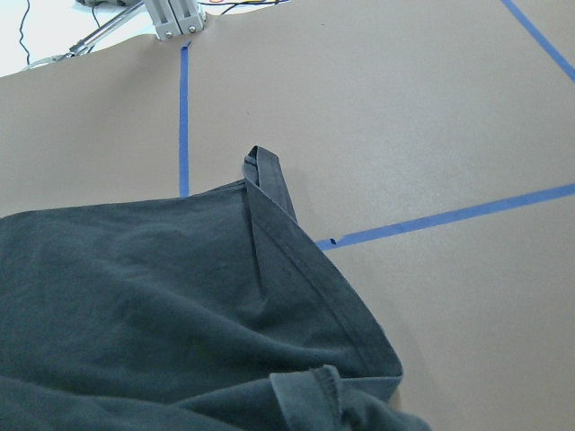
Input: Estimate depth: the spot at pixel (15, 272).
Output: ~373 mm
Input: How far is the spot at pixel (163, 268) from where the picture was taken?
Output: ~349 mm
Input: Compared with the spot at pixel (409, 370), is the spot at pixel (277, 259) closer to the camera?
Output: no
